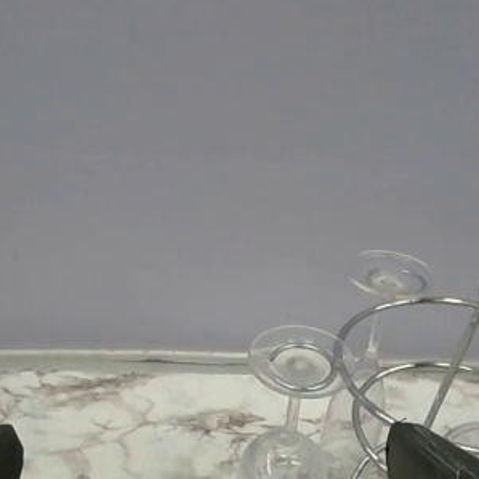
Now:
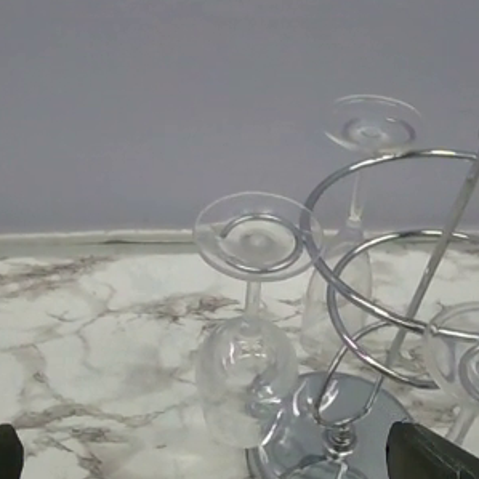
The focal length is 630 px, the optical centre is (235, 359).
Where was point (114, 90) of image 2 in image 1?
[167, 234]
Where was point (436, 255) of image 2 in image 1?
[445, 383]
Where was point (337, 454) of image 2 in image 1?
out of view
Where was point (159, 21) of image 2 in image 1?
[210, 182]
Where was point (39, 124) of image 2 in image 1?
[99, 258]
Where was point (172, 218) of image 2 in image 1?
[206, 342]
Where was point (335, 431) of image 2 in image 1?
out of view
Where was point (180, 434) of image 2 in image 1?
out of view
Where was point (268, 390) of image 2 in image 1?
out of view
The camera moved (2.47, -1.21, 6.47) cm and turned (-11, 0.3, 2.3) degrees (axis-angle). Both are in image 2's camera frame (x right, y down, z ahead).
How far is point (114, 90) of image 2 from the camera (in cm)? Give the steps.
Same point in image 1: (167, 234)
Lens distortion: small
Corrected for the turn = (167, 234) rotated by (11, -0.3, -2.3) degrees = (152, 105)
Disparity in x = 152 − 114 = 38 px
Pixels from centre = 152 − 235 = -83 px
Depth = (focal length × move right − pixels from centre × move ahead) / disparity = (630 × 2.47 − (-83) × 6.47) / 38 = (1556.1 − (-537.01)) / 38 = 2093.11 / 38 = 55.1 cm
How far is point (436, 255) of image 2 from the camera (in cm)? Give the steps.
Same point in image 1: (445, 383)
Lens distortion: small
Corrected for the turn = (445, 383) rotated by (11, -0.3, -2.3) degrees = (442, 253)
Disparity in x = 442 − 436 = 6 px, too small to triangulate
Depth by eye ≈ 34.5 cm
